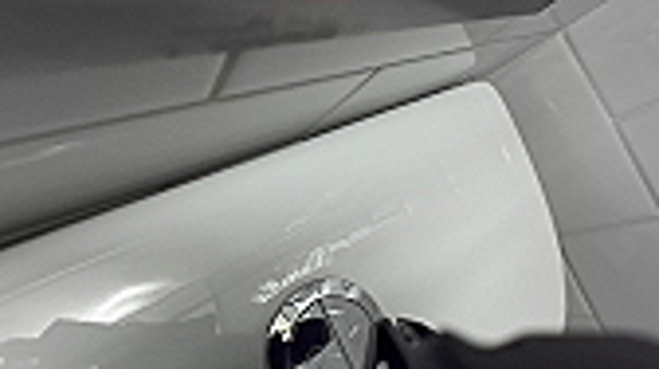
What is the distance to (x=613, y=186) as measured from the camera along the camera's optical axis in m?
0.28

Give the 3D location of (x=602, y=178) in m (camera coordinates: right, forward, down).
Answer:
(0.224, 0.283, -0.013)

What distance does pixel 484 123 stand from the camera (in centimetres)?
31.2

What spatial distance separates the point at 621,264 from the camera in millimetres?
289

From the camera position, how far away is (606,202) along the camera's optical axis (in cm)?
28.5

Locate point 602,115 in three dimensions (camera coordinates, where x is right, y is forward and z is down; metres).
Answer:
(0.218, 0.275, -0.062)

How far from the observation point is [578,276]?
317 millimetres

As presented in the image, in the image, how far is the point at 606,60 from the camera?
26.6 cm

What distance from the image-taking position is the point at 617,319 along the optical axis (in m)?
0.30

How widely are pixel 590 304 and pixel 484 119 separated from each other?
193 mm

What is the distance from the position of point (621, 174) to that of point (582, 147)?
3.5 centimetres

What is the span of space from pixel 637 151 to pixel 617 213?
0.168ft

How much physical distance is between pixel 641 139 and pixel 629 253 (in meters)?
0.09

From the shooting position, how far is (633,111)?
260 mm

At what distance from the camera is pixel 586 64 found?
0.28 meters

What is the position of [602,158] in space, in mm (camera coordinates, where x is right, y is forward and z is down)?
(223, 281, -28)
